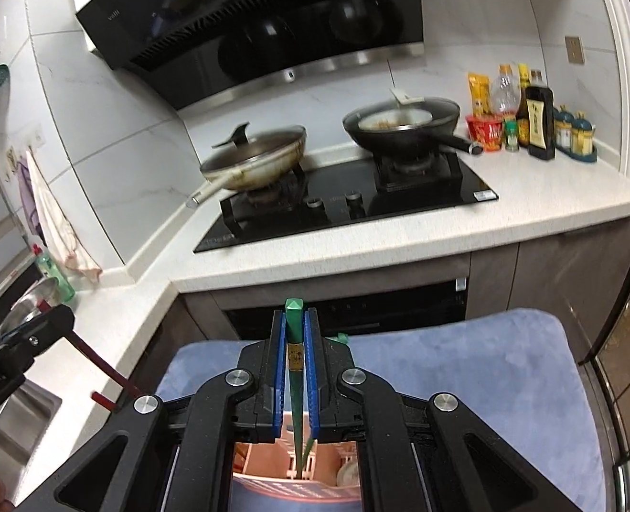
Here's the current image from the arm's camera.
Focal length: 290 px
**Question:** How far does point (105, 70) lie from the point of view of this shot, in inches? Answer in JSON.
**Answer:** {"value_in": 22.8}

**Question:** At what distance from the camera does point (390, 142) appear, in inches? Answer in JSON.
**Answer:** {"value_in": 25.2}

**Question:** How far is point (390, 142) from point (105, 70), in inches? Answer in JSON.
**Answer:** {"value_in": 33.2}

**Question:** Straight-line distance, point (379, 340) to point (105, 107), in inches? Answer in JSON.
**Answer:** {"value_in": 35.2}

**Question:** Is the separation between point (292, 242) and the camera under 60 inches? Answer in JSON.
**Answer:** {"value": true}

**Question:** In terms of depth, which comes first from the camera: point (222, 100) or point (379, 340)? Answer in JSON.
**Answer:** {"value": "point (379, 340)"}

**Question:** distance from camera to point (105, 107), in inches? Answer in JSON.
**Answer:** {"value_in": 23.6}

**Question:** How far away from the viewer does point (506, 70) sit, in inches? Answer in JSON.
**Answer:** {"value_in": 27.1}

